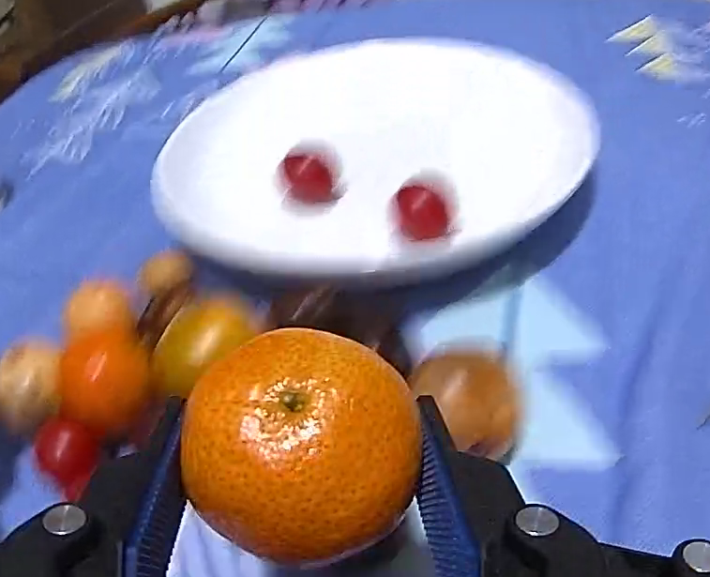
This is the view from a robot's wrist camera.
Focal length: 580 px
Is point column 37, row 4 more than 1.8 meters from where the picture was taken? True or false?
False.
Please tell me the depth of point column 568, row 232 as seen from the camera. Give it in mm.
Approximately 289 millimeters.
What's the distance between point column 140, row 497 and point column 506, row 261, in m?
Approximately 0.229 meters.
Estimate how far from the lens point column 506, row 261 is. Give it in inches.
Approximately 11.0 inches.
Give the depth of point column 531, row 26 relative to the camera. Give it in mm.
Approximately 500 millimeters.
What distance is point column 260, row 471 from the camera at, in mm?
Approximately 94 millimeters.
